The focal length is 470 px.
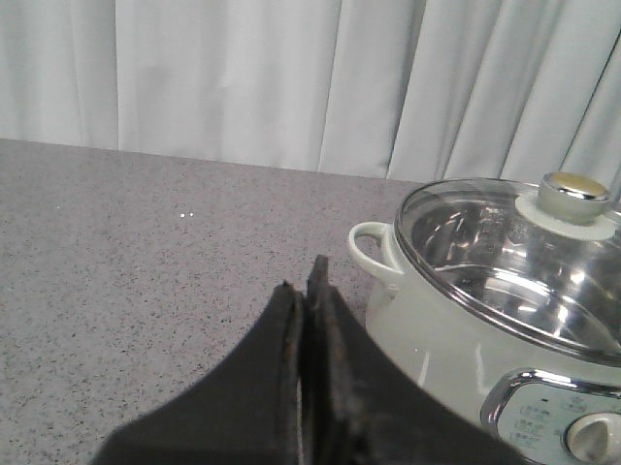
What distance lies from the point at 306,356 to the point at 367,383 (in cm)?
3.6

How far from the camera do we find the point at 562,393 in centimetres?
28.2

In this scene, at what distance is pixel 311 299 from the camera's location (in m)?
0.119

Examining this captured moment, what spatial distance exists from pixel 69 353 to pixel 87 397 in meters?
0.053

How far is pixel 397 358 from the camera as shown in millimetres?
359

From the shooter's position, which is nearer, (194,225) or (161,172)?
(194,225)

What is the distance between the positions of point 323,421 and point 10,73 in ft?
2.631

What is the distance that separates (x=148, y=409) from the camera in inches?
14.27

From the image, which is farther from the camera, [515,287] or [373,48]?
[373,48]

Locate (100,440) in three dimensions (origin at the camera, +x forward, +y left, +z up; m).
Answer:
(0.336, 0.148, -0.161)

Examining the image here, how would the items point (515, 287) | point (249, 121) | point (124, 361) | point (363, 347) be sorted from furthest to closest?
1. point (249, 121)
2. point (515, 287)
3. point (124, 361)
4. point (363, 347)

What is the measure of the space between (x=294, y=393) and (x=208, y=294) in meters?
0.421

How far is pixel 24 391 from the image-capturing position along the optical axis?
36.2cm

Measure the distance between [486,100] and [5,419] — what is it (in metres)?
0.702

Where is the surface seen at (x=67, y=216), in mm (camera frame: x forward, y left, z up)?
(581, 296, -7)

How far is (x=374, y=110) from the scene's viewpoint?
0.736 m

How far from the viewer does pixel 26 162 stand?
2.280ft

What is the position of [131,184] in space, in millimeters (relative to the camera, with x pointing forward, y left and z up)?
(672, 253, 37)

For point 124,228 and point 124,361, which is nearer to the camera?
point 124,361

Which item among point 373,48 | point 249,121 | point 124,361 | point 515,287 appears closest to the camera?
point 124,361

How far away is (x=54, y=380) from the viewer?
1.230ft

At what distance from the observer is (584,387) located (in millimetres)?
281

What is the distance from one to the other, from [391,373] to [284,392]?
1.8 centimetres
